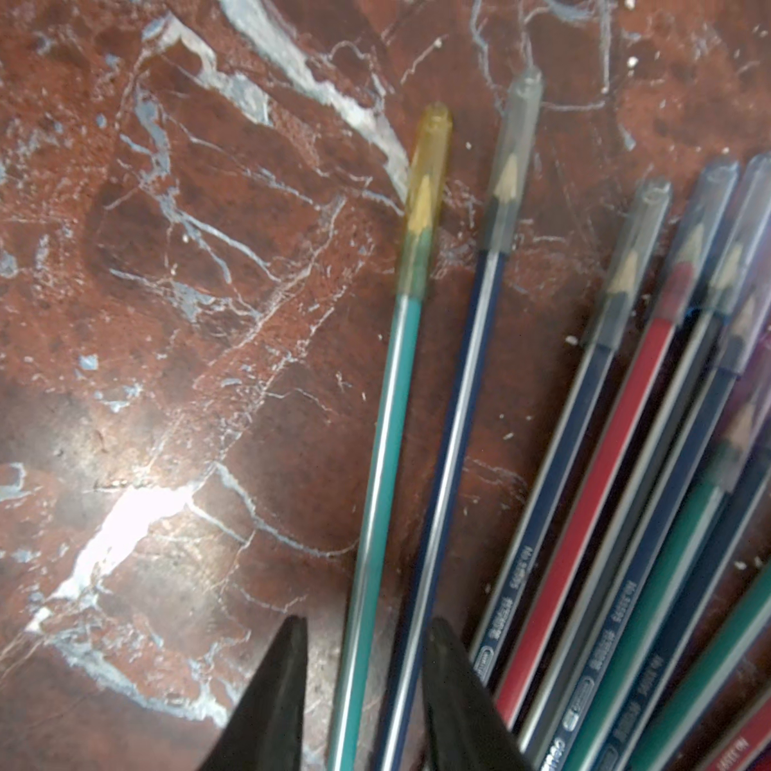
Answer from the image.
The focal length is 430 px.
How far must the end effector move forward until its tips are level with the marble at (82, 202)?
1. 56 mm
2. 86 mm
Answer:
1
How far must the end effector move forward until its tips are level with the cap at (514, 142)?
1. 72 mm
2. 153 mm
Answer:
1
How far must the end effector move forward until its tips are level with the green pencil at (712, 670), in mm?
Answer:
18 mm
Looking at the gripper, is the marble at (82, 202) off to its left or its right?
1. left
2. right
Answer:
1
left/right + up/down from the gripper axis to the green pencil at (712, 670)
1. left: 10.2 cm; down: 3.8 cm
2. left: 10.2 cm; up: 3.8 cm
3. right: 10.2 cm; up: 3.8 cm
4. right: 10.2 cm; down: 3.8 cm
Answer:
4
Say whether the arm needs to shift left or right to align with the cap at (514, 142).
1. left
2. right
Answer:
2
